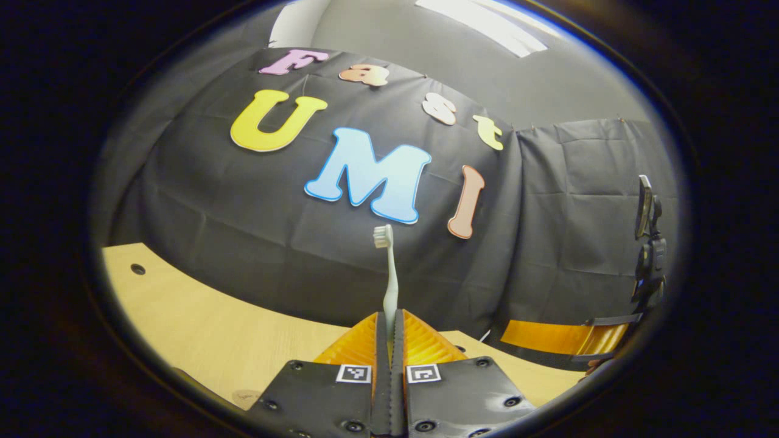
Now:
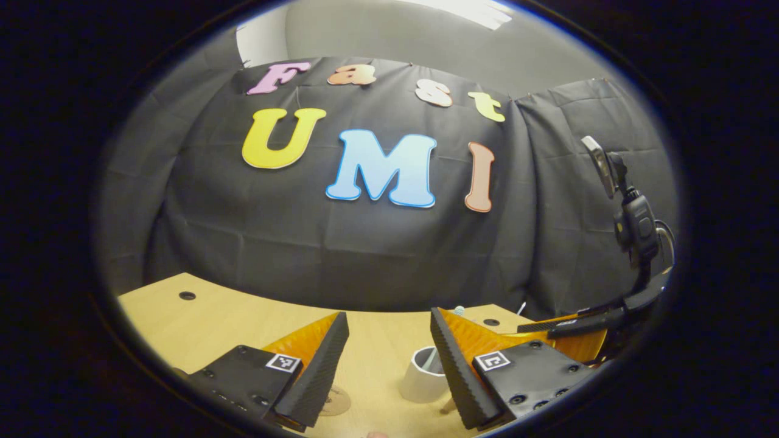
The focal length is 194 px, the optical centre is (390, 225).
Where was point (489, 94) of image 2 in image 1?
[493, 121]
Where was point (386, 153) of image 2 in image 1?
[377, 159]
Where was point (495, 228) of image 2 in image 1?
[472, 256]
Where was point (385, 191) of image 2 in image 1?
[368, 198]
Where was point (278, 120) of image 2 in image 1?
[277, 103]
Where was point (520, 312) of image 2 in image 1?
[482, 340]
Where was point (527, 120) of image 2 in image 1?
[524, 153]
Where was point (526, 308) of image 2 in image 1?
[490, 336]
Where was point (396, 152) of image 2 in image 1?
[388, 161]
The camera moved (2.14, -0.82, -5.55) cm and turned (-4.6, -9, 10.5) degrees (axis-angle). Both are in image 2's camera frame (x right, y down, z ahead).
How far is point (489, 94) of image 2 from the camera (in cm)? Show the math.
In image 1: (493, 121)
Lens distortion: too large to triangulate
Estimated depth ≈ 85.1 cm
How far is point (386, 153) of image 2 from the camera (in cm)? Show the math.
In image 1: (377, 159)
Lens distortion: too large to triangulate
Estimated depth ≈ 73.6 cm
